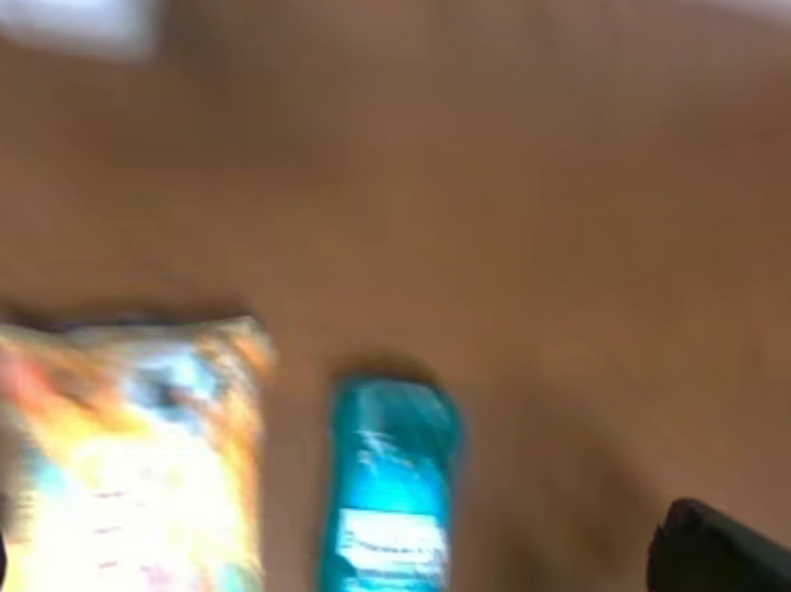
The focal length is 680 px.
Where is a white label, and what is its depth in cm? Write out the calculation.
Pixel: (394, 544)
Opposite edges: (390, 571), (395, 513)
Size in the image = sqrt((395 - 390)^2 + (571 - 513)^2) = 58 px
Physical size ≈ 3.1 cm
Depth = focal length * physical size / size in the image = 680 * 3.1 / 58 = 36.3 cm
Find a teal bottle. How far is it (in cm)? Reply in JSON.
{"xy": [394, 415], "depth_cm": 38.4}
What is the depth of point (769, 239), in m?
0.600
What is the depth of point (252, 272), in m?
0.399
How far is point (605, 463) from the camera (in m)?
0.484
